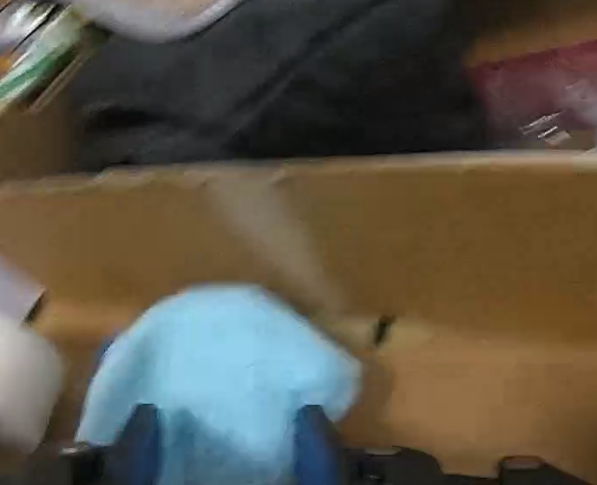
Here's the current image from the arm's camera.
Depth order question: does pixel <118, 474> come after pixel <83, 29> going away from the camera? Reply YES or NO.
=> NO
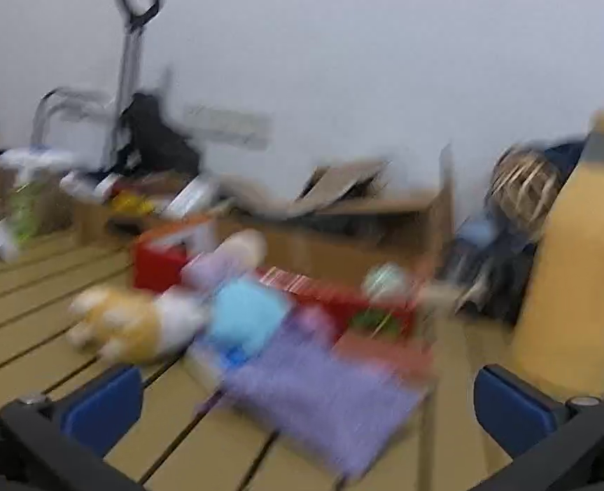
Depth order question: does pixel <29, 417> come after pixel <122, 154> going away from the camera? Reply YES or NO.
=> NO
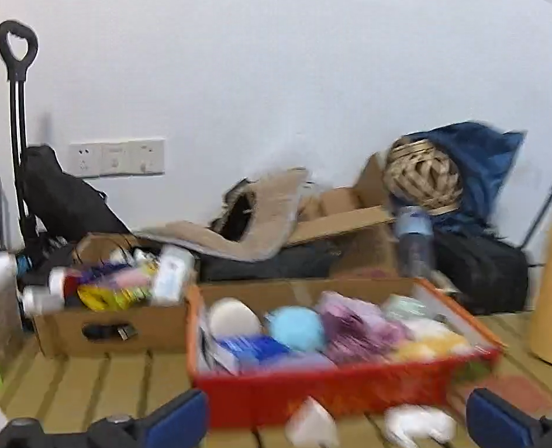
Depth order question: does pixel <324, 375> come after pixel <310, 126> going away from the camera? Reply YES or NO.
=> NO
